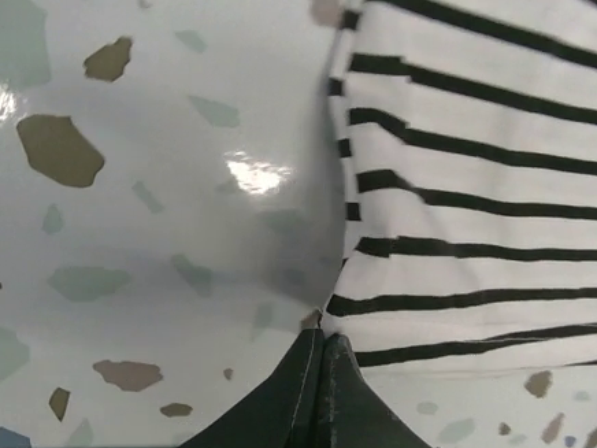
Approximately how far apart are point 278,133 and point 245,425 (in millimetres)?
95

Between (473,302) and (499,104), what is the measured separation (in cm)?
7.8

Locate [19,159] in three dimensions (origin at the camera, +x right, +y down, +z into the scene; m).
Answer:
(-0.069, -0.016, 0.141)

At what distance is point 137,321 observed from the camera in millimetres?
168

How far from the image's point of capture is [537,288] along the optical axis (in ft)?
0.709

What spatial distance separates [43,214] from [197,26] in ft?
0.208

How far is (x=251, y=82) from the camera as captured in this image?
150 mm

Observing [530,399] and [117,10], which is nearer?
[117,10]

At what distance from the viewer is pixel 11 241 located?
0.485 feet

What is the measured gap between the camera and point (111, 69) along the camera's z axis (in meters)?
0.139

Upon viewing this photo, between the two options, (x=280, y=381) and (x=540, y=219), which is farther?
(x=540, y=219)

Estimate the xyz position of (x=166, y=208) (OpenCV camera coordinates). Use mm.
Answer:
(-37, -4, 157)

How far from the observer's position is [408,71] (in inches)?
6.37

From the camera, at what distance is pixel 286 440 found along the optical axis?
0.247 feet

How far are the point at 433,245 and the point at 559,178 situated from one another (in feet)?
0.188

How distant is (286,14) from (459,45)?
0.182ft

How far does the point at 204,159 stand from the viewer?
154mm

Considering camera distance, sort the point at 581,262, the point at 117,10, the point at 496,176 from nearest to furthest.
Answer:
the point at 117,10 < the point at 496,176 < the point at 581,262

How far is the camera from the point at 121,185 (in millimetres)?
150

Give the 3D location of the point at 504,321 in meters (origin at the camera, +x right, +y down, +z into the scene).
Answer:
(0.088, 0.041, 0.217)

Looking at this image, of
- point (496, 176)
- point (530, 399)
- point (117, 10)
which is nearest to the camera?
point (117, 10)

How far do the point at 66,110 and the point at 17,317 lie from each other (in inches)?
2.39
